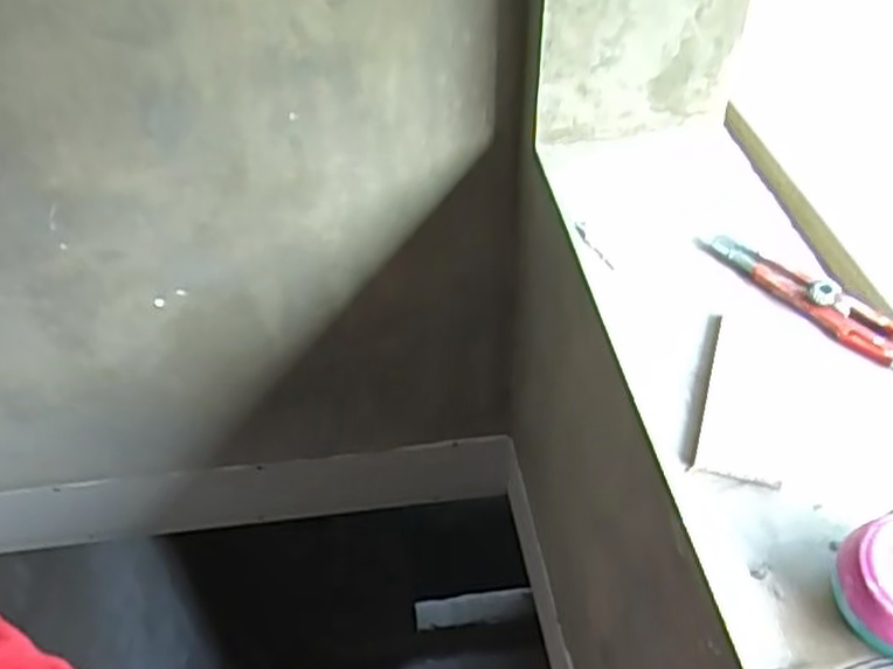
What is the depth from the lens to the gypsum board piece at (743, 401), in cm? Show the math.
Edge pixels: (771, 330), (741, 483)
True span across the line of sight ~ 10.8 cm
Span in pixels = sqrt((771 - 741)**2 + (483 - 330)**2) = 156 px
Focal length ~ 870 px
Distance = focal length * true span / span in pixels = 870 * 10.8 / 156 = 60.2 cm
